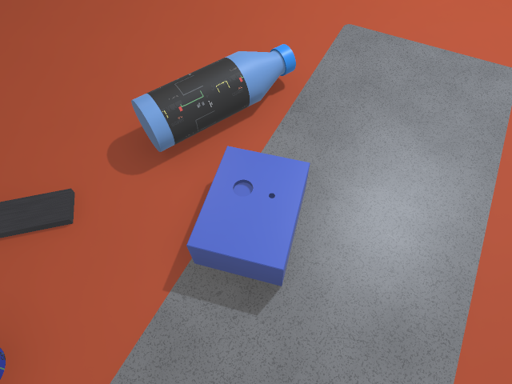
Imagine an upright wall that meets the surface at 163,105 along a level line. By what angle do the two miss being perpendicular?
about 23 degrees

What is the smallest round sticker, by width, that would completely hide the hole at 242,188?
about 1.6 centimeters

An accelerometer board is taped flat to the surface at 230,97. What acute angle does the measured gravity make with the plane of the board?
about 23 degrees

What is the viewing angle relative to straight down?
about 32 degrees

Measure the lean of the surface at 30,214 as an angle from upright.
about 90 degrees

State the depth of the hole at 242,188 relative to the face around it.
about 0.4 centimeters

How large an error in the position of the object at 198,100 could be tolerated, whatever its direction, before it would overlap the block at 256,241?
about 4.6 centimeters

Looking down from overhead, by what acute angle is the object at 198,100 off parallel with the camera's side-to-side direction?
about 35 degrees

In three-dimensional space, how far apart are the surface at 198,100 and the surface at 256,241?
about 14.8 centimeters

